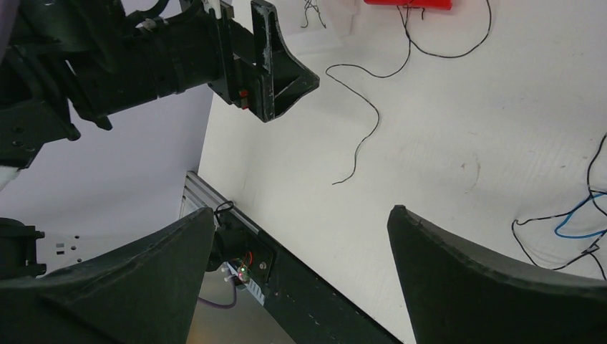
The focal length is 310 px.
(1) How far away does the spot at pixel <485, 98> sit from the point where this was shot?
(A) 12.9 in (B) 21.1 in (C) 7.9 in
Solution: A
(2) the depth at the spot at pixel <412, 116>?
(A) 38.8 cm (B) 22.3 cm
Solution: A
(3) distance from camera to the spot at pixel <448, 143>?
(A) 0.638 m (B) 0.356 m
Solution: B
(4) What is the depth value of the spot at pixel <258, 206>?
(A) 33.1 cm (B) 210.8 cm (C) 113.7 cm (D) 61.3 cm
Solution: D
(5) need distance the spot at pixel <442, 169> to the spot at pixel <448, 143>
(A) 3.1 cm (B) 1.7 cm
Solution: A
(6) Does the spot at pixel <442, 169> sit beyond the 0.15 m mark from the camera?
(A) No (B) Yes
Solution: B
